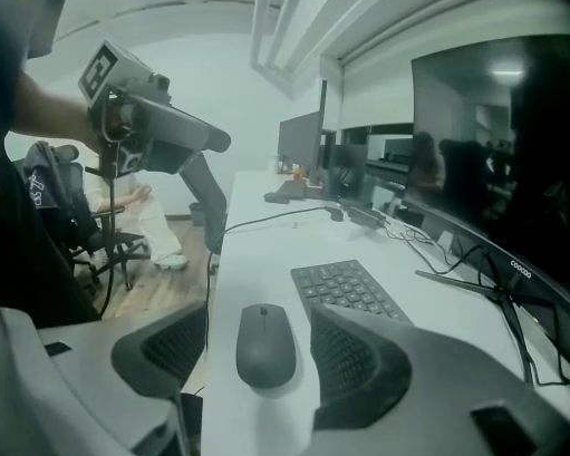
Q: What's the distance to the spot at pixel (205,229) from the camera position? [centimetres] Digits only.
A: 94.5
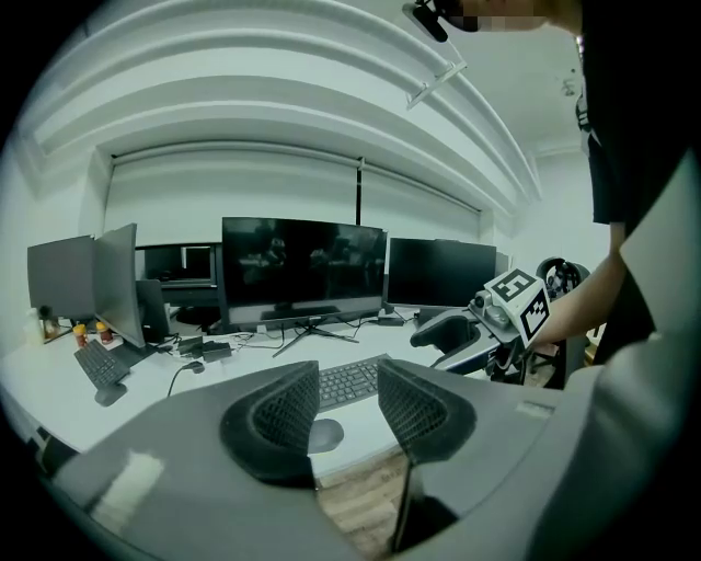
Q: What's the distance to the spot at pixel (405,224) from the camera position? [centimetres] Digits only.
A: 128.0
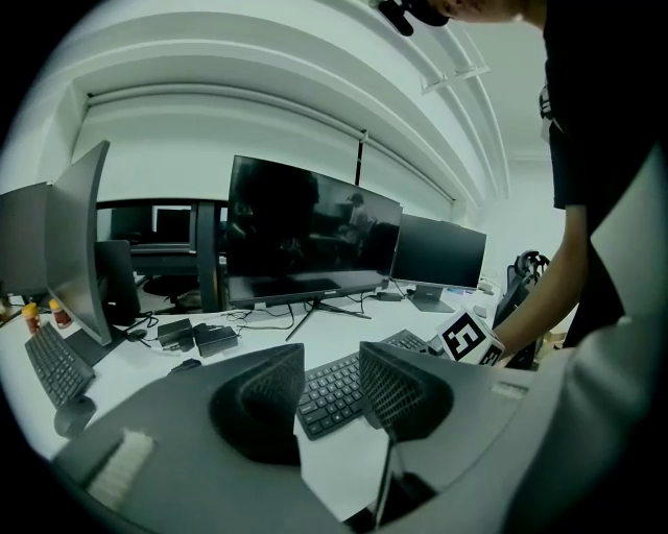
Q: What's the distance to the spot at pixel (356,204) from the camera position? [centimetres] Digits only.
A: 49.2
